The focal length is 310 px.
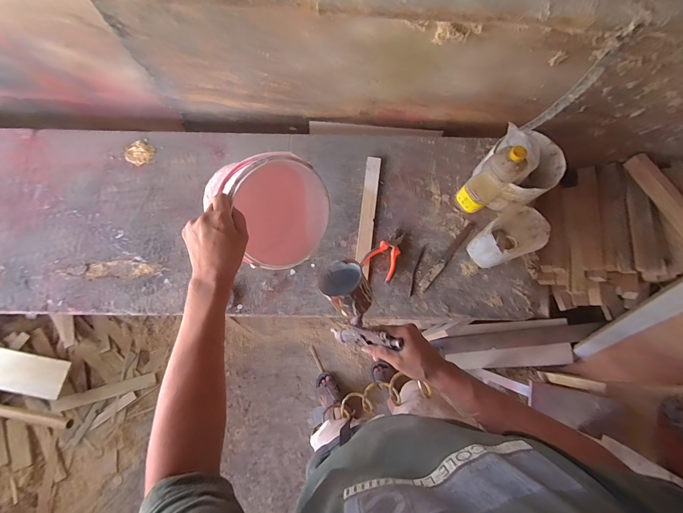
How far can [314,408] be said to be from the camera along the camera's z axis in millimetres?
1516

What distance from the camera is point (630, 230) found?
1174mm

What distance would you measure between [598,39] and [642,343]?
1232 mm

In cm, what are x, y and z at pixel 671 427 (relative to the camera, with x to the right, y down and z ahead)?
(108.6, 56.2, 108.3)

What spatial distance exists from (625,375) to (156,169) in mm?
1988

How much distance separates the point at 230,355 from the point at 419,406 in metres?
1.093

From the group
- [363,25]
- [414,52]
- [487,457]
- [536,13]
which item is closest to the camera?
[487,457]

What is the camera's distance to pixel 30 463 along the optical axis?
137.7cm

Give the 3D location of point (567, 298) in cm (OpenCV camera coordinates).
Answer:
(101.6, 18.6, 145.5)

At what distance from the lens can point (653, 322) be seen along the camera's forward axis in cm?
128.6

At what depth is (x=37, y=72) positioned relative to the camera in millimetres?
877

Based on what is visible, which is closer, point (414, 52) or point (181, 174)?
point (414, 52)

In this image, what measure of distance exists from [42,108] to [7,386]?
122.0 centimetres

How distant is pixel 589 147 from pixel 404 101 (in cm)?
76.4

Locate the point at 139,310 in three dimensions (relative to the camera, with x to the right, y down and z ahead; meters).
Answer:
(-0.533, 0.140, 0.808)

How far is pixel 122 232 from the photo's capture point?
0.858 meters

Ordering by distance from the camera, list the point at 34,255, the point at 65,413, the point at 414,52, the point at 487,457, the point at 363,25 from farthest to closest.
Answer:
the point at 65,413 > the point at 34,255 > the point at 414,52 > the point at 363,25 > the point at 487,457

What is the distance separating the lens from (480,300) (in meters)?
0.847

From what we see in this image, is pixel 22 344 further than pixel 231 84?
Yes

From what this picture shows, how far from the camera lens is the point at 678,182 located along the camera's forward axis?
114.7 centimetres

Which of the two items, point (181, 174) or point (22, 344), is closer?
point (181, 174)

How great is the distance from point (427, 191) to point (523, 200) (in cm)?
24.4

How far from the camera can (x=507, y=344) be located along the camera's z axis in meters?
1.530
